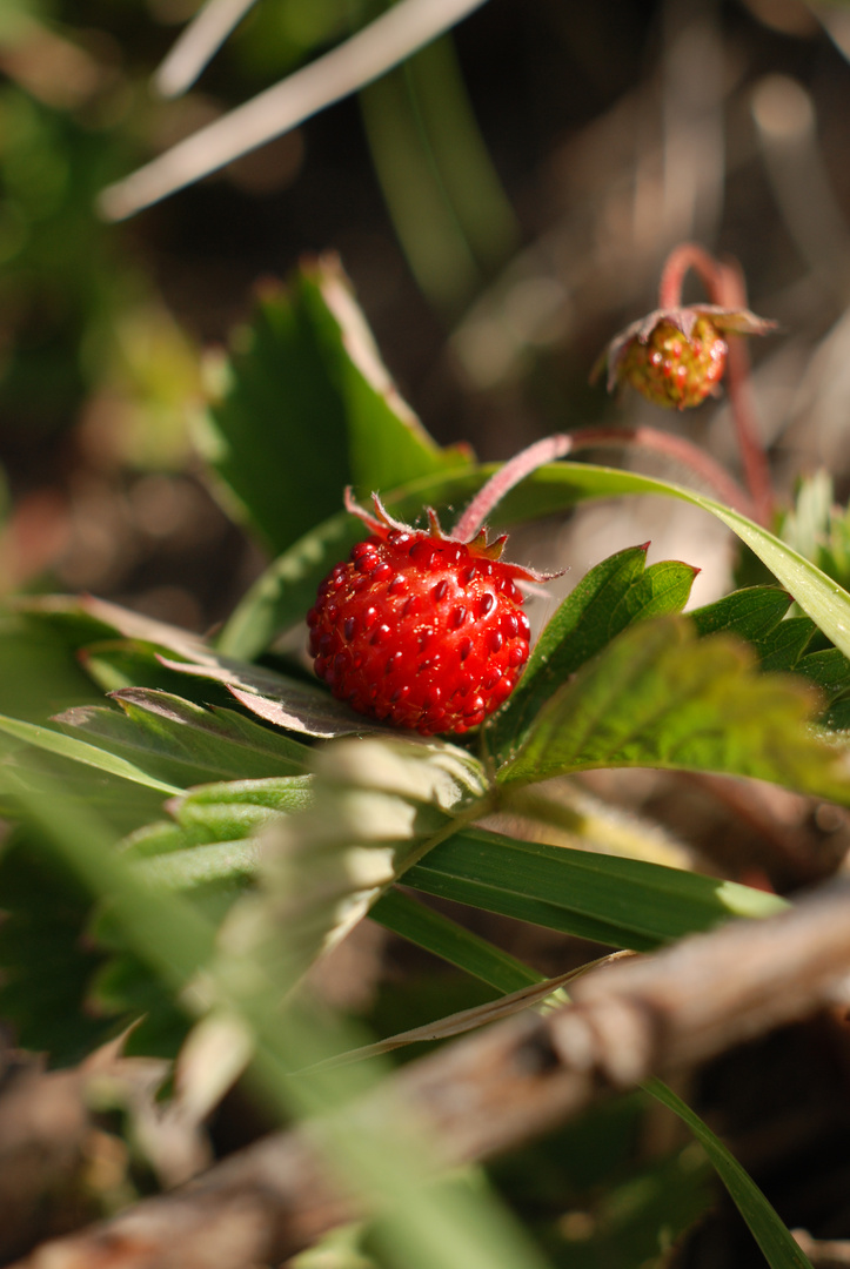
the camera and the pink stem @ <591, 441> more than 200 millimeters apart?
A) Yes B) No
B
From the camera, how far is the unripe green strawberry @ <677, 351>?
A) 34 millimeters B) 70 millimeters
B
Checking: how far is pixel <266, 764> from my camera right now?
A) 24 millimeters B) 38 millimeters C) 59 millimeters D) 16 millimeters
C
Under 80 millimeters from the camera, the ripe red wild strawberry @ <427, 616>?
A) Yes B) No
A
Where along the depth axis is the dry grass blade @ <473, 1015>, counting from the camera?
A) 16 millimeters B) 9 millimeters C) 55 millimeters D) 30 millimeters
C
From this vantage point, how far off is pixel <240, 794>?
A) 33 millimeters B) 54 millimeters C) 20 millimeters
B
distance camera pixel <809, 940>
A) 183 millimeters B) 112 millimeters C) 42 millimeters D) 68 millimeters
C
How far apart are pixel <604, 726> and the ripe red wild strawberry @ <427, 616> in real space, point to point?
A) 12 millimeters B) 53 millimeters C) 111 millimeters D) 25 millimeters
A
